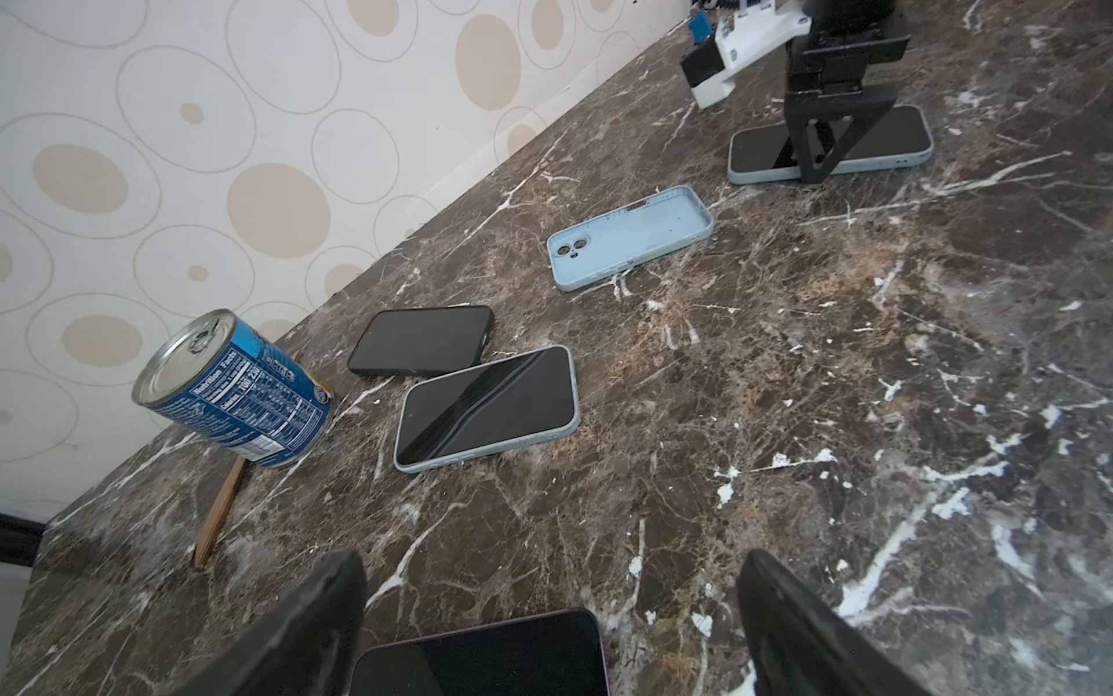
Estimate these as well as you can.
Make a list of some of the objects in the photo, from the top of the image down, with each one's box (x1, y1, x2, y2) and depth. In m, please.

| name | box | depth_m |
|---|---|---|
| light blue phone case | [547, 186, 714, 292] | 0.377 |
| black smartphone | [348, 305, 494, 377] | 0.372 |
| blue tin can | [132, 310, 332, 467] | 0.286 |
| black smartphone | [394, 346, 581, 474] | 0.298 |
| wooden stick | [192, 457, 246, 571] | 0.332 |
| black smartphone | [349, 609, 610, 696] | 0.200 |

